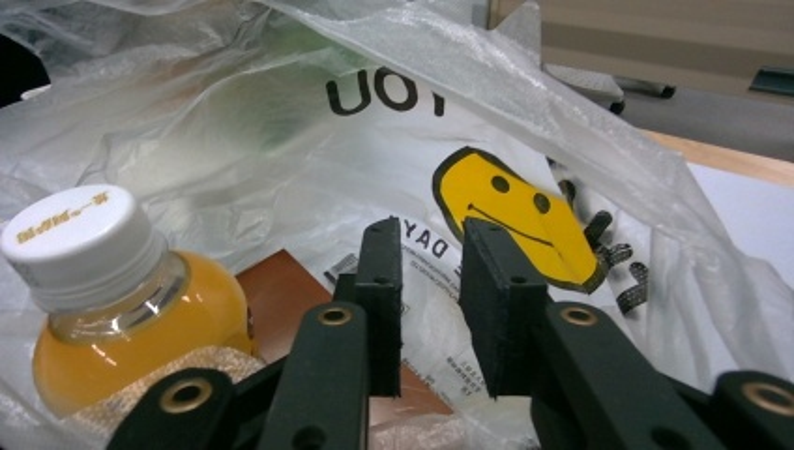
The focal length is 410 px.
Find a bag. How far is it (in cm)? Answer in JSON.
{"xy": [291, 120], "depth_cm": 23.1}
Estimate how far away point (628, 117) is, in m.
1.734
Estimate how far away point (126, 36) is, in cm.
18.1
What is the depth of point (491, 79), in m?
0.135
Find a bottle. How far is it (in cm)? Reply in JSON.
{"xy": [141, 302], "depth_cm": 10.8}
